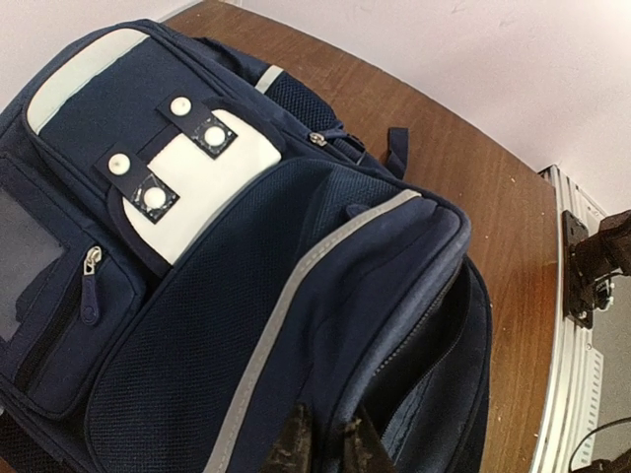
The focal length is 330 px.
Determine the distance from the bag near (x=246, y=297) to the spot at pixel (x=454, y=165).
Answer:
It's about 35.2 centimetres.
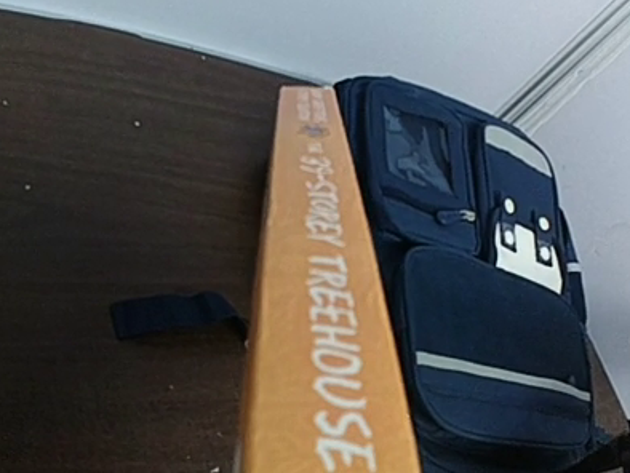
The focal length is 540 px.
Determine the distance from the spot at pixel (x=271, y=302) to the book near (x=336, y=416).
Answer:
It's about 2.4 centimetres.
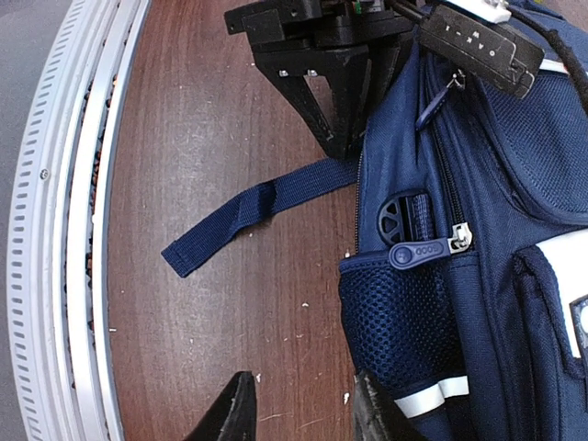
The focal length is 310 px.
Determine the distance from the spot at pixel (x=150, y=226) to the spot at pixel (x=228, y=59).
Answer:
It's about 15.6 centimetres.
